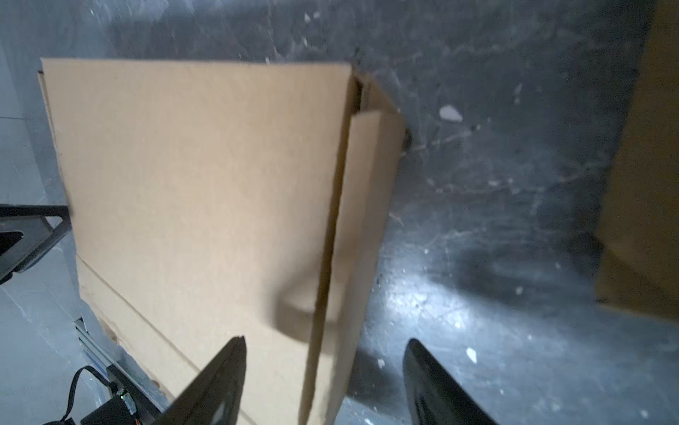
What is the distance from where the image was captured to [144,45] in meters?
0.199

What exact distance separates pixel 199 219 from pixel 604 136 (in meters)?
0.157

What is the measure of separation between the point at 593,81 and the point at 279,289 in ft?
0.423

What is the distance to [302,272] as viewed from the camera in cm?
9.2

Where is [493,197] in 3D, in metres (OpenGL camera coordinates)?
(0.069, 0.006, -0.097)

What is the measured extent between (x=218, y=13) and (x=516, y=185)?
18.8 centimetres

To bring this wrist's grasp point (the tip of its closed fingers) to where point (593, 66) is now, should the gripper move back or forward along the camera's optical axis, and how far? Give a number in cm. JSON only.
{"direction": "back", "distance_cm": 1.8}

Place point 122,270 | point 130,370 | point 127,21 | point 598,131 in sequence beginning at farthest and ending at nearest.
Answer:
point 130,370, point 127,21, point 122,270, point 598,131

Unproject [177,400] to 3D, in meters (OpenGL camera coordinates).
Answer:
(-0.039, -0.047, -0.065)

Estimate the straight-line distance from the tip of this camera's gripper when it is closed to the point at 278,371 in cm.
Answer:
3.2

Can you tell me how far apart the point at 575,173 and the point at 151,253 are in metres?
0.205

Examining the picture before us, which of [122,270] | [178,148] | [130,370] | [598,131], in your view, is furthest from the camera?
[130,370]

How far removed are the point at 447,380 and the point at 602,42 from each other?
0.355ft

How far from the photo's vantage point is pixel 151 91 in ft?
0.378

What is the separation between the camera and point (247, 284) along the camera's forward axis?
0.109 meters

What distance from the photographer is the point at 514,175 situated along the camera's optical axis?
0.092 metres

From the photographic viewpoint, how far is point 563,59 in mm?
80

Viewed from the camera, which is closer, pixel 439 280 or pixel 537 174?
pixel 537 174

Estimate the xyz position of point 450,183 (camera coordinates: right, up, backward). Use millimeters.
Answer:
(56, 12, -104)

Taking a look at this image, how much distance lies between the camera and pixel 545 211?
90 mm

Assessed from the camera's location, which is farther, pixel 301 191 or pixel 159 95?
pixel 159 95

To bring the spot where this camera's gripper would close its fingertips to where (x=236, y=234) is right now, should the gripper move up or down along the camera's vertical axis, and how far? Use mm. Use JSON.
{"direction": "up", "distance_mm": 42}

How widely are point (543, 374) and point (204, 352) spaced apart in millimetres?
166

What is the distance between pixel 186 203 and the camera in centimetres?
11.5

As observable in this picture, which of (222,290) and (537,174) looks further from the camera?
(222,290)

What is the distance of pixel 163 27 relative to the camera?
7.14 inches

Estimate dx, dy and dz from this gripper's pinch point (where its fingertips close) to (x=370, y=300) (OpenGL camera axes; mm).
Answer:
(28, 4, -43)
